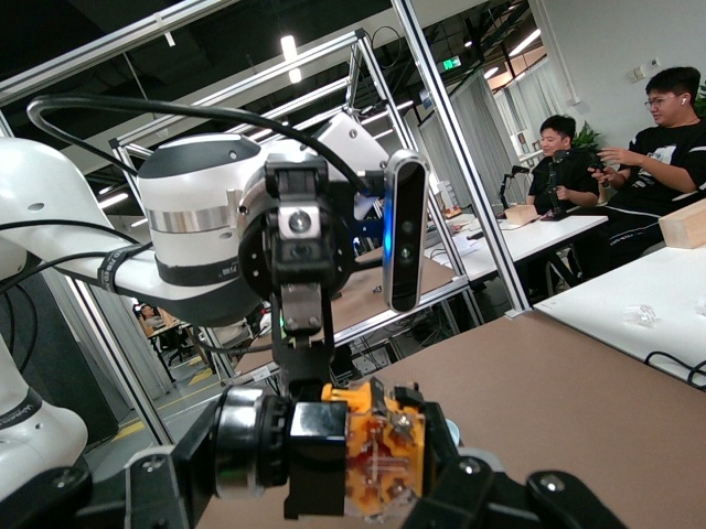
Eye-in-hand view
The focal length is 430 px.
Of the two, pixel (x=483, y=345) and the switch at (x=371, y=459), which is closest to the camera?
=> the switch at (x=371, y=459)
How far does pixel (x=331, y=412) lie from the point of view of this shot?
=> approximately 13 centimeters
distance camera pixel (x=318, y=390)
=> approximately 14 centimeters
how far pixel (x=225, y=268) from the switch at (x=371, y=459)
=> approximately 20 centimeters
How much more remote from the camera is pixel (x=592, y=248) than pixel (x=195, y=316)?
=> approximately 196 centimeters
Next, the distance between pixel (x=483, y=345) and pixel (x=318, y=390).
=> approximately 113 centimeters
